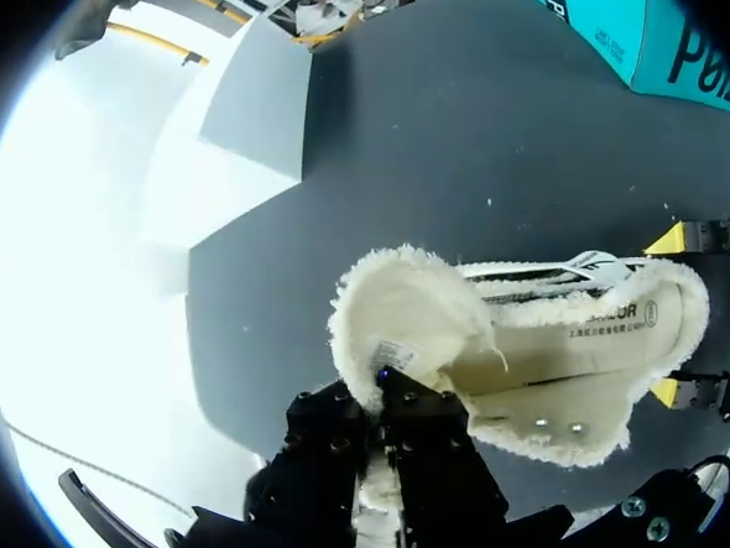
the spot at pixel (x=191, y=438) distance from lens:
959 millimeters
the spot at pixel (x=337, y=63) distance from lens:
298 millimeters
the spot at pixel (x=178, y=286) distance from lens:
1113 millimeters
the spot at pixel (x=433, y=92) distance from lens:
213 millimeters
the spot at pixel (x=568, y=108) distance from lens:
141 millimeters
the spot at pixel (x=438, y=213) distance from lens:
204 millimeters
